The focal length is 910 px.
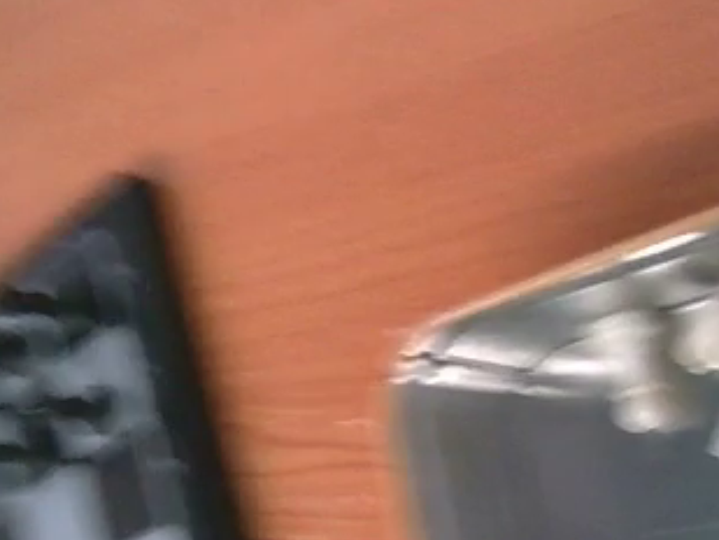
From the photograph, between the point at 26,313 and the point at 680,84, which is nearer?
the point at 680,84

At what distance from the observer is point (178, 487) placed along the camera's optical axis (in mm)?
260

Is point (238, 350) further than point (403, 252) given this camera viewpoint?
Yes

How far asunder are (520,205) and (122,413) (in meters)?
0.135

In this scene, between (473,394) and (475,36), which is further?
(475,36)

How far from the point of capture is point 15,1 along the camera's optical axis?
0.375m

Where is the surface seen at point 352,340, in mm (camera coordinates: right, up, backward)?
(-1, -19, -250)

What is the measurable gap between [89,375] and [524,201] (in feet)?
0.485

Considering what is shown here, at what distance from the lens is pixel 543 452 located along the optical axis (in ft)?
0.669

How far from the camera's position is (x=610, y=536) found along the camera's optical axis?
0.191 metres

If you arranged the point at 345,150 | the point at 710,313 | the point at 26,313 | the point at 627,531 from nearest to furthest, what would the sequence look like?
the point at 710,313 < the point at 627,531 < the point at 345,150 < the point at 26,313

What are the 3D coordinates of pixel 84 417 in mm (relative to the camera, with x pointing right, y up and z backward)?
(-79, -43, -275)

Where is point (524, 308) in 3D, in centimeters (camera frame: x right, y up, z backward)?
(3.0, -0.7, -16.6)

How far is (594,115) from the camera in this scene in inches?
8.45

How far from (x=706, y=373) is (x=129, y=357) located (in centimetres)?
17.1

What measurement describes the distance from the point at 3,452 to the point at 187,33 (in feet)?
0.468

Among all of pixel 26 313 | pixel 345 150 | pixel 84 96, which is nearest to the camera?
pixel 345 150

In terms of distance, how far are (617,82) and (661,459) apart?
0.088 m

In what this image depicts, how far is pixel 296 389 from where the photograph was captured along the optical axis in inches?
10.22

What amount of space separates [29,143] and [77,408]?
12.4cm

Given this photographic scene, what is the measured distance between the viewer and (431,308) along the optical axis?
23.5 centimetres

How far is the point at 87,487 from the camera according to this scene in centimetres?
28.4

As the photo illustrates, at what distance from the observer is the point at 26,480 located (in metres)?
0.302
